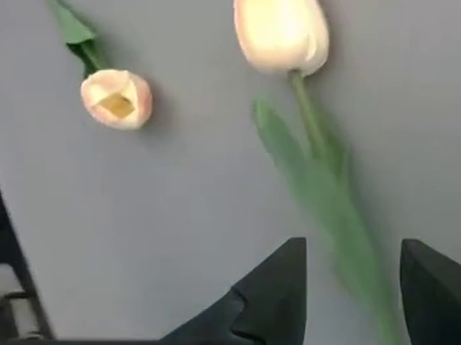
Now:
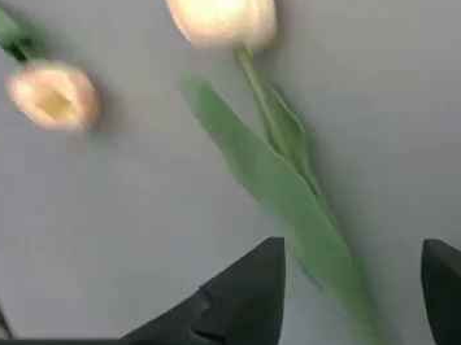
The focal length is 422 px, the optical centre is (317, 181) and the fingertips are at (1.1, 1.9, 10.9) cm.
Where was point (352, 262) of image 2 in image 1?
[375, 260]
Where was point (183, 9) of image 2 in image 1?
[249, 36]
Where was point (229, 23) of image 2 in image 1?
[287, 53]
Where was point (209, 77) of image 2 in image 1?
[267, 97]
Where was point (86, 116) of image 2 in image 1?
[142, 115]
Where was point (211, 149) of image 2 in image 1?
[261, 157]
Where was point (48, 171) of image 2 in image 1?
[97, 163]
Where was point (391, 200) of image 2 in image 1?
[414, 212]
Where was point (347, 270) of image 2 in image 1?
[371, 272]
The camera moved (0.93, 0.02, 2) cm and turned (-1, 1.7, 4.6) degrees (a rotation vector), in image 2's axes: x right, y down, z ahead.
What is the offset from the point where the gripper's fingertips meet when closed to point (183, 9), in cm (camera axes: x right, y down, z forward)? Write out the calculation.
Match in image 1: (249, 36)
Lens distortion: small
With the camera's turn undone = (249, 36) rotated by (1, -1.7, -4.6) degrees = (224, 33)
Parallax in x = 224 - 183 = 41 px
Pixels from centre = 224 - 317 = -93 px
Depth = (focal length * move right - pixels from centre * move ahead) / parallax = (422 * 0.93 - (-93) * 2) / 41 = (392.46 - (-186)) / 41 = 578.46 / 41 = 14.1 cm
Right of the camera = (x - centre x) * depth / focal length = (183 - 317) * 14.1 / 422 = -4.5 cm
Down from the camera = (y - centre y) * depth / focal length = (9 - 181) * 14.1 / 422 = -5.7 cm
From the fingertips = (right, down, depth) - fingertips = (-4.5, -5.7, 14.1) - (1.1, 1.9, 10.9) = (-5.6, -7.6, 3.2) cm
Between the fingers? no
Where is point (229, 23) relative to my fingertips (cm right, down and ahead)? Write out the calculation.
Match in image 1: (287, 53)
Lens distortion: small
With the camera's turn undone = (287, 53) rotated by (1, -1.7, -4.6) degrees = (264, 48)
Parallax in x = 264 - 229 = 35 px
Pixels from centre = 264 - 317 = -53 px
Depth = (focal length * move right - pixels from centre * move ahead) / parallax = (422 * 0.93 - (-53) * 2) / 35 = (392.46 - (-106)) / 35 = 498.46 / 35 = 14.2 cm
Right of the camera = (x - centre x) * depth / focal length = (229 - 317) * 14.2 / 422 = -3.0 cm
Down from the camera = (y - centre y) * depth / focal length = (23 - 181) * 14.2 / 422 = -5.3 cm
From the fingertips = (right, down, depth) - fingertips = (-3.0, -5.3, 14.2) - (1.1, 1.9, 10.9) = (-4.1, -7.2, 3.3) cm
Between the fingers? no
